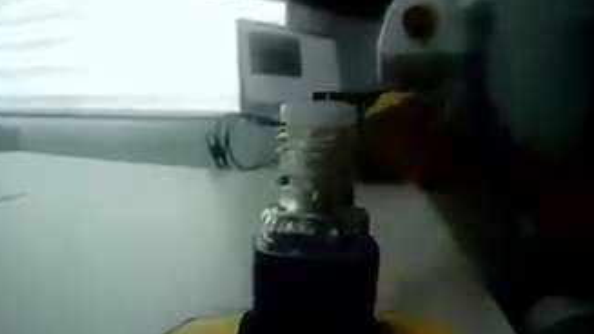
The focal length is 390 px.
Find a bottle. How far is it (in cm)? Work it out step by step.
Position in the image: (316, 251)
Edges: (253, 290), (375, 293)
Apparent size = √((375 − 253)² + (293 − 290)²) = 122 px
Actual size ≈ 2.9 cm
Depth = focal length × actual size ÷ apparent size = 390 × 2.9 ÷ 122 = 9.3 cm
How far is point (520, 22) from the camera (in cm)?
94.2
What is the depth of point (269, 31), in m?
0.92
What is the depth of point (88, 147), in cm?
130.6
